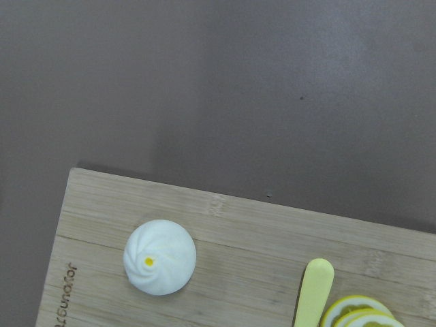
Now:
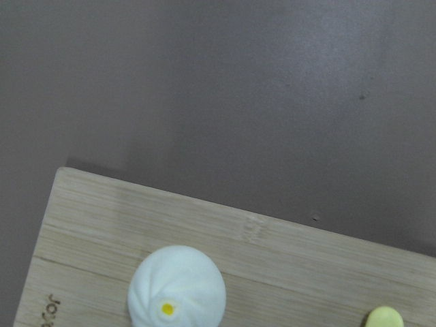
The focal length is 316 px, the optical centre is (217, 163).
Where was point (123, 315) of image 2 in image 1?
[123, 275]
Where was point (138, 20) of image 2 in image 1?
[126, 52]
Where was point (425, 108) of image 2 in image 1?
[352, 103]
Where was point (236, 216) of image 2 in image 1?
[204, 196]
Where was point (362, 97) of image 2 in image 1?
[302, 98]
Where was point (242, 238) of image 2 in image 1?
[208, 213]
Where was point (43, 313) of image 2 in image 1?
[64, 277]
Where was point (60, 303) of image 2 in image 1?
[76, 269]
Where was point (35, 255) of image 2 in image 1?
[57, 234]
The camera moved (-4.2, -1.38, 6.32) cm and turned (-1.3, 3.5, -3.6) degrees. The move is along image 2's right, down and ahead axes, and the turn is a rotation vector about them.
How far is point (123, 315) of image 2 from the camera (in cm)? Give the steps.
In image 1: (123, 275)
Lens distortion: small
Corrected for the turn = (123, 275) rotated by (1.3, -3.5, 3.6) degrees = (96, 262)
Parallax in y = 262 − 315 = -53 px
Pixels from centre = 262 − 163 = 99 px
Depth = (focal length × move down − pixels from centre × move ahead) / parallax = (316 × (-1.38) − 99 × 6.32) / (-53) = (-436.08 − 625.68) / (-53) = -1061.76 / (-53) = 20.0 cm
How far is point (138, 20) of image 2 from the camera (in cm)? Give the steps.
In image 1: (126, 52)
Lens distortion: small
Corrected for the turn = (126, 52) rotated by (1.3, -3.5, 3.6) degrees = (111, 35)
Parallax in x = 111 − 138 = -27 px
Pixels from centre = 111 − 217 = -106 px
Depth = (focal length × move right − pixels from centre × move ahead) / parallax = (316 × (-4.2) − (-106) × 6.32) / (-27) = (-1327.2 − (-669.92)) / (-27) = -657.28 / (-27) = 24.3 cm
